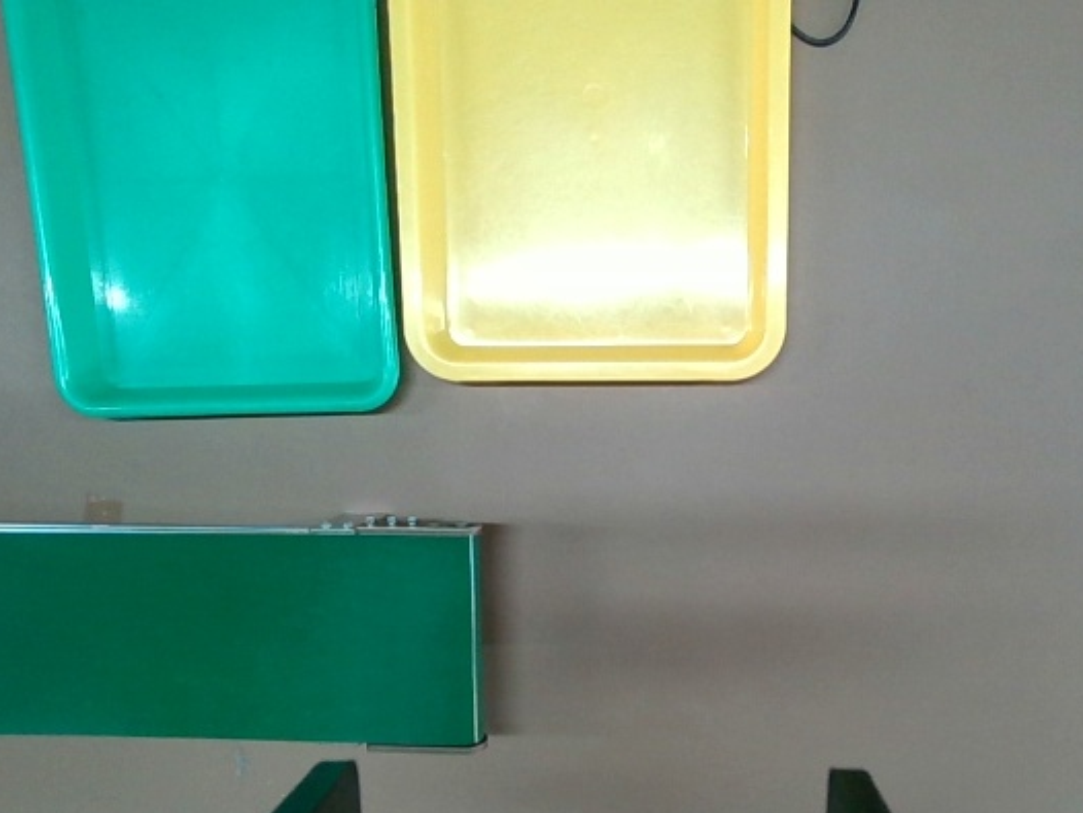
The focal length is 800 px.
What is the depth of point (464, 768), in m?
0.630
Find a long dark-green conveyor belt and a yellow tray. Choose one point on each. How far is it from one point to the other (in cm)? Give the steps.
Long dark-green conveyor belt: pixel (237, 630), depth ~ 54.4 cm
Yellow tray: pixel (585, 186), depth ~ 56.0 cm
Gap across the image ~ 39.2 cm
Depth gap = 56.0 - 54.4 = 1.6 cm
Straight-line distance = sqrt(gap across the image**2 + depth gap**2) = sqrt(39.2**2 + 1.6**2) = 39.2 cm
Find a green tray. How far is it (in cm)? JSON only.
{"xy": [217, 194], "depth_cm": 57.1}
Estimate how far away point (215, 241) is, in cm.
57.6
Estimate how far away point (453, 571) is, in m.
0.537
